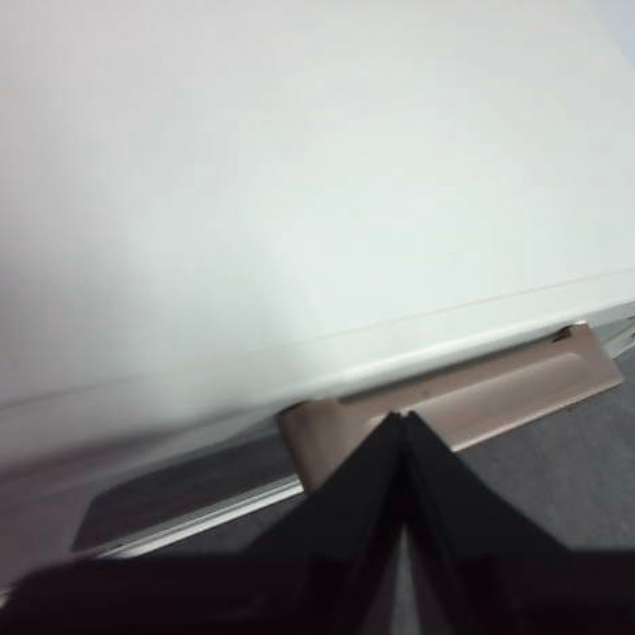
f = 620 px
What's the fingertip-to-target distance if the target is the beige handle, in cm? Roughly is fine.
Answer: 8 centimetres.
